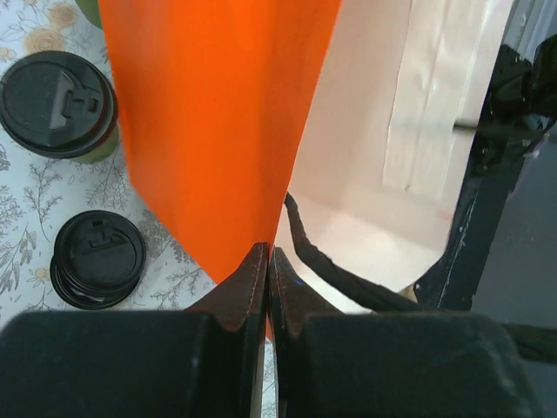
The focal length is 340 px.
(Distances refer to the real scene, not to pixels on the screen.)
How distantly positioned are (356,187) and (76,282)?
303 mm

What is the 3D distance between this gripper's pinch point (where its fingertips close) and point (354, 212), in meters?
0.115

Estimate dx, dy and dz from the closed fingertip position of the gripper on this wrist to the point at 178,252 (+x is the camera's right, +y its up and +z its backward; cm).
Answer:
(-10.8, -3.0, -25.5)

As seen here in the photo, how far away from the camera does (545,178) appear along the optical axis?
55.9cm

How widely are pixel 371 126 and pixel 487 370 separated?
0.214m

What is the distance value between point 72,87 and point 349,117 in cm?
22.4

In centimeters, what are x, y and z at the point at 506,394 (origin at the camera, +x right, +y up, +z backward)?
(2.0, -1.6, -2.9)

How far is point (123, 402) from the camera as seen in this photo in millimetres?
29

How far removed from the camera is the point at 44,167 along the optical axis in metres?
0.374

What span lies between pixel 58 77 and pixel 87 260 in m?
0.185

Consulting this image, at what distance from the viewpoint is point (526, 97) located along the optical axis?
474 millimetres

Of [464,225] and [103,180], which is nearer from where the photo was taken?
[103,180]

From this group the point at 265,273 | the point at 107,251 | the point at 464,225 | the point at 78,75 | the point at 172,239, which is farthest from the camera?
the point at 464,225

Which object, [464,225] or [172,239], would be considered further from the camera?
[464,225]

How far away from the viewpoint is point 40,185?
0.372m

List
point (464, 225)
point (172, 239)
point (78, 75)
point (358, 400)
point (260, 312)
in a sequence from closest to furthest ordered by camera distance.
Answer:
point (358, 400) → point (260, 312) → point (78, 75) → point (172, 239) → point (464, 225)

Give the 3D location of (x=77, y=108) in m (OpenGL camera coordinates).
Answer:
(-0.159, 0.084, -0.276)

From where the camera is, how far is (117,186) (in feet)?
1.283

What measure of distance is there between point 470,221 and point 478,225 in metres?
0.016

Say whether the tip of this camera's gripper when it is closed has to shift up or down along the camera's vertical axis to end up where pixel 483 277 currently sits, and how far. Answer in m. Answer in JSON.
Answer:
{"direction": "down", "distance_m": 0.081}

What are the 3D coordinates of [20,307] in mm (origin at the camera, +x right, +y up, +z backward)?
(-268, -102, -359)

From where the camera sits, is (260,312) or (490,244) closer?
(260,312)

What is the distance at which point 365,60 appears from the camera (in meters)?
0.208

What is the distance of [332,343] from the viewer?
32 millimetres

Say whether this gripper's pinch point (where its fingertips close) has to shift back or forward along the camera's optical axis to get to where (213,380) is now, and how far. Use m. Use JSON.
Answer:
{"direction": "back", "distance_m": 0.113}

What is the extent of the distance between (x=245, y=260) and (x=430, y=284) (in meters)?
0.448

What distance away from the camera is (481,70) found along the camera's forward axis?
0.647ft
